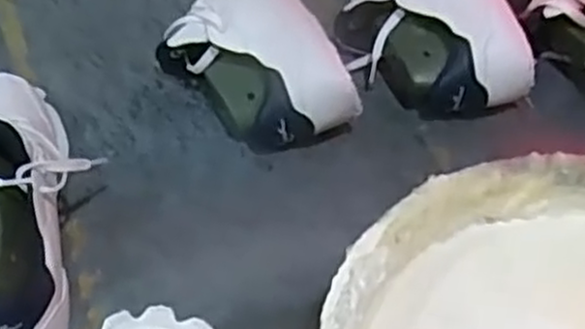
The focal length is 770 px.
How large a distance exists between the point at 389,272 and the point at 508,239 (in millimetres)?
91

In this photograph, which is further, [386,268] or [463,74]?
[463,74]

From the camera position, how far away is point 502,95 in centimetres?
69.7

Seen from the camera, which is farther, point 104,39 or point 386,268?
point 104,39

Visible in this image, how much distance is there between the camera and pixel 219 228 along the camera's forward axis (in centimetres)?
61.9

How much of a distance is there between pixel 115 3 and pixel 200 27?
0.516ft

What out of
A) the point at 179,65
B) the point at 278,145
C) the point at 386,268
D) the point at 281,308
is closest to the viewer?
the point at 386,268

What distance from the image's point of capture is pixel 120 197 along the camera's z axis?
0.63 m

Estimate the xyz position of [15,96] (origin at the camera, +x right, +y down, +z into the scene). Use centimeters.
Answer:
(-23.9, -5.9, 65.0)

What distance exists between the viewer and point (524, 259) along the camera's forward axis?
20.16 inches

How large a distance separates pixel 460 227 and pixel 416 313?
69 millimetres

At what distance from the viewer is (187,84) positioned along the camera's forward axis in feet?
2.40

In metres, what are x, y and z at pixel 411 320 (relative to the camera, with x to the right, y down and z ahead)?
(0.073, 0.098, 0.482)

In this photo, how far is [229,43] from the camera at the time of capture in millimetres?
675

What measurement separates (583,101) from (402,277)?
324 mm

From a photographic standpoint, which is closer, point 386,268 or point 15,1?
point 386,268

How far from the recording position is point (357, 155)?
695mm

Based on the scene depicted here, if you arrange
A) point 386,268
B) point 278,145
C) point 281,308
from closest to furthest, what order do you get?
point 386,268 < point 281,308 < point 278,145

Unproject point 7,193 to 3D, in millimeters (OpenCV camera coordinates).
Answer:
(-200, 20, 524)

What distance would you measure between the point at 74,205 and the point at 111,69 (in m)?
0.16

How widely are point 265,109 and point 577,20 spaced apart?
30.3 centimetres

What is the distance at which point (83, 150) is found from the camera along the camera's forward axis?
0.68 meters

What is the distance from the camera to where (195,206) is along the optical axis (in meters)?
0.63
